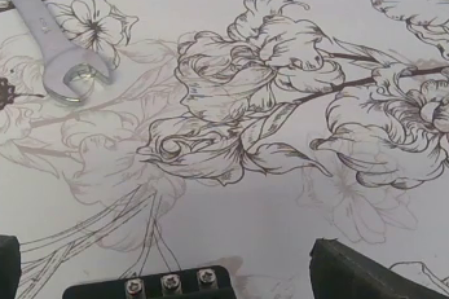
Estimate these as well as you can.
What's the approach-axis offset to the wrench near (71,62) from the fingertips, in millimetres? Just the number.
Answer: 144
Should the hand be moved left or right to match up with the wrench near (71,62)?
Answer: left
